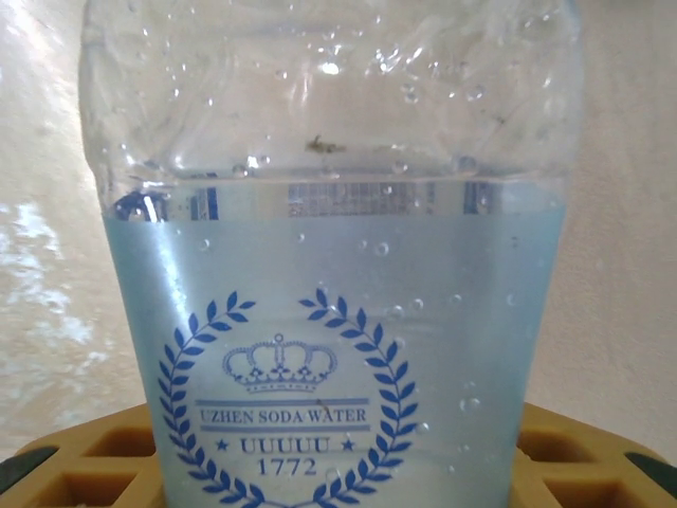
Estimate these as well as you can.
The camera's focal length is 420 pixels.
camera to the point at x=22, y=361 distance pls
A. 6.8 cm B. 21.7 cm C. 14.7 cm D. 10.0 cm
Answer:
C
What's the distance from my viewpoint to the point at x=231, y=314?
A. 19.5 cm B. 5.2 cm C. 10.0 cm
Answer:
B
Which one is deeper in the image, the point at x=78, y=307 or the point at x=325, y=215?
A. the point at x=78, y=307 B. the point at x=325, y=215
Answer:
A
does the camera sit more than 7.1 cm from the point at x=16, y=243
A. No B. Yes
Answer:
B
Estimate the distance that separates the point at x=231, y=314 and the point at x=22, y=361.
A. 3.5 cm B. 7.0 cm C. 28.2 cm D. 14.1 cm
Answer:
D
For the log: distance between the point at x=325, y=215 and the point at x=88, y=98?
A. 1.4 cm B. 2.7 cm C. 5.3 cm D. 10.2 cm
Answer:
D
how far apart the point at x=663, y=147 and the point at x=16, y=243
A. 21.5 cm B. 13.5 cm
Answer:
A
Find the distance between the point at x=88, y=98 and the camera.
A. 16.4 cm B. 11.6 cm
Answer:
B
